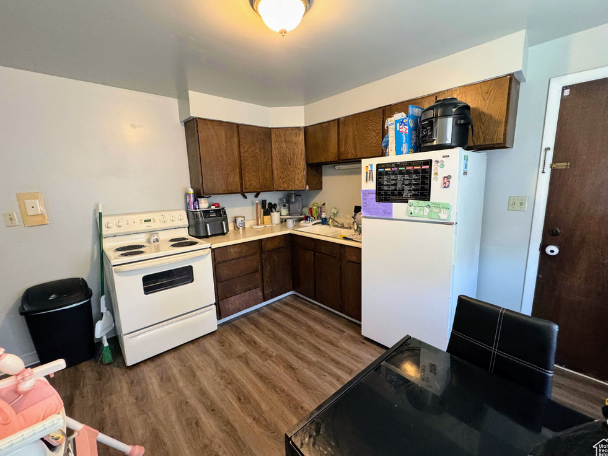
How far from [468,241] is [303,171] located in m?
1.90

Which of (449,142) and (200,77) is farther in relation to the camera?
(200,77)

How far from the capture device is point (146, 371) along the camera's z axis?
2023mm

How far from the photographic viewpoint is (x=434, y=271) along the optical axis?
71.0 inches

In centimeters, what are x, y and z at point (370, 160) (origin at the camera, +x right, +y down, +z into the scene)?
(52, -53, 200)

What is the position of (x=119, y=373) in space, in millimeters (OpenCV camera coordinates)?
(-1434, 1137, 2001)

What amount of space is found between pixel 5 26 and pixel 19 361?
1835 mm

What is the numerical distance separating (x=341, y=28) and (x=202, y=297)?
233cm

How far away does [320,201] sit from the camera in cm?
342

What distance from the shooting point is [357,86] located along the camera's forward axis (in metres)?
2.48

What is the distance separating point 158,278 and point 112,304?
610 mm

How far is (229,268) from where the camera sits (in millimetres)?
2592

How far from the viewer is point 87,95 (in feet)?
7.20

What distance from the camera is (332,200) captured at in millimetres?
3262

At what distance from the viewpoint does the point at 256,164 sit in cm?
300

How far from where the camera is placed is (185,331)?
2295mm

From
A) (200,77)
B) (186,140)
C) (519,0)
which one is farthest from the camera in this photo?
(186,140)

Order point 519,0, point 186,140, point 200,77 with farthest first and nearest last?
point 186,140
point 200,77
point 519,0

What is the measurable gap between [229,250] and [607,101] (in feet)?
9.84

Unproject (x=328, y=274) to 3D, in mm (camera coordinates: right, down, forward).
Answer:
(251, 482, 2688)

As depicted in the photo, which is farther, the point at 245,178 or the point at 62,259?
the point at 245,178

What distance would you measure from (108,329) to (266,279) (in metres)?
1.47

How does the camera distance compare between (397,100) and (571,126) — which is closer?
(571,126)
